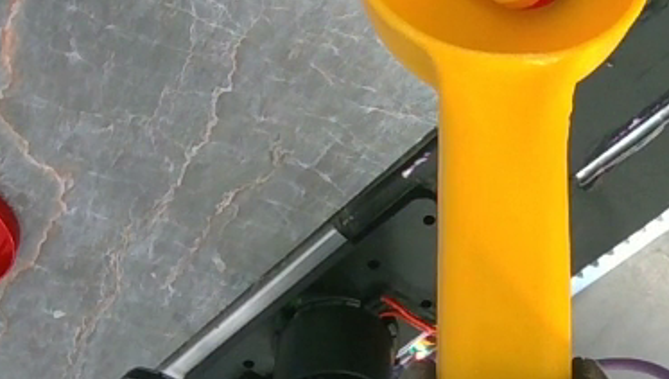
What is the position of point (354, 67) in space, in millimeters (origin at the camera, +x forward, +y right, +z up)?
(363, 11, 54)

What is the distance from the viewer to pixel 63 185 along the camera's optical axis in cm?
40.6

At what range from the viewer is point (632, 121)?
36.6 centimetres

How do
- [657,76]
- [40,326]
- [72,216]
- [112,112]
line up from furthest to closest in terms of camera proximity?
1. [40,326]
2. [72,216]
3. [112,112]
4. [657,76]

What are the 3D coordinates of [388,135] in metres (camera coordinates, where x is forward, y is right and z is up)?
(0.382, 0.027, 0.026)

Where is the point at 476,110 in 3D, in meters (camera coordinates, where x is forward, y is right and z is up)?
(0.128, 0.023, 0.013)

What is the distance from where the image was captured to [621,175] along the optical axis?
38.2cm

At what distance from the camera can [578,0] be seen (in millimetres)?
149

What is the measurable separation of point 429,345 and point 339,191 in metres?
0.12

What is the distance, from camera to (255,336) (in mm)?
448

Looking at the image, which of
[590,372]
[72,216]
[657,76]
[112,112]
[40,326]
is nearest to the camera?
[590,372]

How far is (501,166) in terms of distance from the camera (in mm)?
125

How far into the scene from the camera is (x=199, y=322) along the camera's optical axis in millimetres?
453

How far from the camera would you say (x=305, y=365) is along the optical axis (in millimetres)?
383

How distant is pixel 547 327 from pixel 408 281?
305mm

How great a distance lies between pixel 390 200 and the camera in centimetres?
40.2

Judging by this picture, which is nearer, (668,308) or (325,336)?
(325,336)

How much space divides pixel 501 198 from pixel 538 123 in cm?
1.4

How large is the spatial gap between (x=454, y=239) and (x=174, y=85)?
269mm

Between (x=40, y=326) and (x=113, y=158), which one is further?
(x=40, y=326)

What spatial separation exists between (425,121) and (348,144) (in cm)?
3.9

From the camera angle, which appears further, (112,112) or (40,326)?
(40,326)
